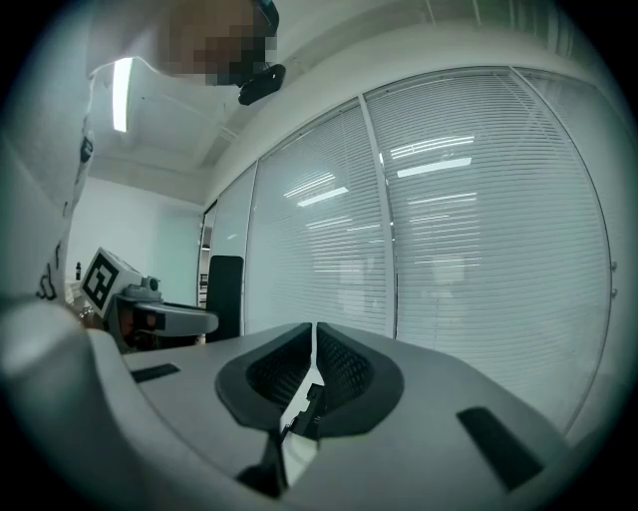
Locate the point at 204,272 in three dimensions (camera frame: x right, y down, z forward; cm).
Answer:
(-213.1, 38.1, 239.3)

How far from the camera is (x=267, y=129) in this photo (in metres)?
1.357

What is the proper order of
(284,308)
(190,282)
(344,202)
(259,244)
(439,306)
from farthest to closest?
(190,282) → (259,244) → (284,308) → (344,202) → (439,306)

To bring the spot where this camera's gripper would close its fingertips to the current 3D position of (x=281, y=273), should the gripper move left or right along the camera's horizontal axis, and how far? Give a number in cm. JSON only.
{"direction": "left", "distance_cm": 23.0}

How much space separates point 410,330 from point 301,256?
0.634m

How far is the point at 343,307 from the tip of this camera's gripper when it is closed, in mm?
604

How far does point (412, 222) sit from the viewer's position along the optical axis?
1.734 ft

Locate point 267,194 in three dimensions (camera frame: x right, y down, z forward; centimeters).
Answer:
(-41.8, -47.0, 113.4)

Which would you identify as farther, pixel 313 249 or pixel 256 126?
pixel 256 126

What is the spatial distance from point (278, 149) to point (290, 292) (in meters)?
1.219

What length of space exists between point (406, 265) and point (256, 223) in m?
1.094

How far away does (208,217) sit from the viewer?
2505 mm

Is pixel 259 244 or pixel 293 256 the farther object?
pixel 259 244

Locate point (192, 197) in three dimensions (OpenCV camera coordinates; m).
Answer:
(-2.572, -1.124, 2.425)

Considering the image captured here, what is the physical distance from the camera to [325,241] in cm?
76.6

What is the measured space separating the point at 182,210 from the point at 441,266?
3613mm

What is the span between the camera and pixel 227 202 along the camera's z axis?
5.451 feet

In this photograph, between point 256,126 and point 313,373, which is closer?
point 313,373

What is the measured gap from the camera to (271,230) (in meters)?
1.034

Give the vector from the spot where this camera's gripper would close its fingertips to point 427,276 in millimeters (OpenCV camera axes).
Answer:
(398, 36, 370)

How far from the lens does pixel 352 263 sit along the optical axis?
26.32 inches

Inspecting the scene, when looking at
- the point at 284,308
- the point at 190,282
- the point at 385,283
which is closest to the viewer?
the point at 385,283

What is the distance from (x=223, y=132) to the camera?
183.5 centimetres

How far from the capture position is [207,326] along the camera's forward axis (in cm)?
13.8

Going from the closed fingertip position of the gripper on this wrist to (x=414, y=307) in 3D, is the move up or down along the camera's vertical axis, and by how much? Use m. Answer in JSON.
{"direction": "down", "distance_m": 0.153}

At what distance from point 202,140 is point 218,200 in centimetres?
136.8

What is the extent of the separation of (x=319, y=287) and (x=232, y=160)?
230.3cm
